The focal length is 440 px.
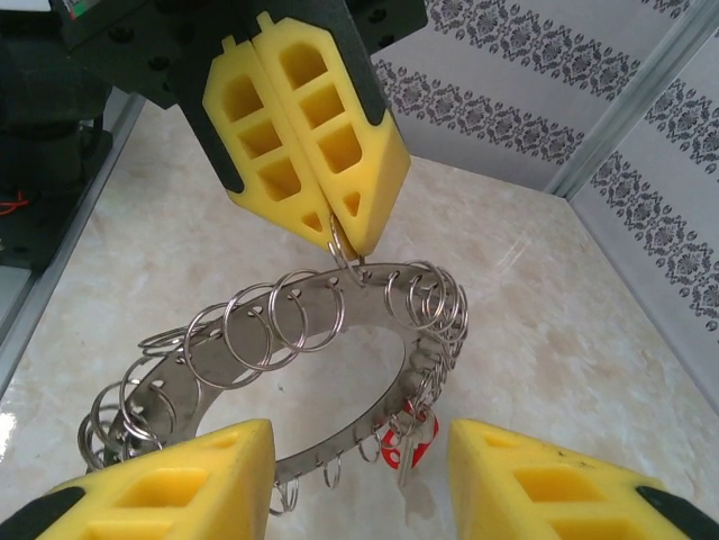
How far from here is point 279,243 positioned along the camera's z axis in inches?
17.99

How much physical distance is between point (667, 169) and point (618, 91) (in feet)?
0.529

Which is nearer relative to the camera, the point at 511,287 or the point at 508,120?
the point at 511,287

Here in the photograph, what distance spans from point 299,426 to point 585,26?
70.0 cm

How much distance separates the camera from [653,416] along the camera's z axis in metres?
0.481

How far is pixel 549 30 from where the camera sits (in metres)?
0.656

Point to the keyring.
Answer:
(371, 295)

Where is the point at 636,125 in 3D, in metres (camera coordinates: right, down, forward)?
(0.472, -0.255, 0.747)

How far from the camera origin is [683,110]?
2.212 feet

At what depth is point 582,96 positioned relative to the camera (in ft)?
2.424

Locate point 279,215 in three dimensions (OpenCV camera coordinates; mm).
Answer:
(-23, -17, 125)

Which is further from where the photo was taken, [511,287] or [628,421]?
[511,287]

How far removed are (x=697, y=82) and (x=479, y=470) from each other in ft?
2.736

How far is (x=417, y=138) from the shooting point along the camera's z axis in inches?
30.08

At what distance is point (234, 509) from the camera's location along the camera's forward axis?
68 millimetres

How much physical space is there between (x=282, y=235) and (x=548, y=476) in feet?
1.378

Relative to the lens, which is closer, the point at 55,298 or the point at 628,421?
the point at 55,298

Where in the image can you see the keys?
(407, 444)

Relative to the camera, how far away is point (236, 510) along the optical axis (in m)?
0.069
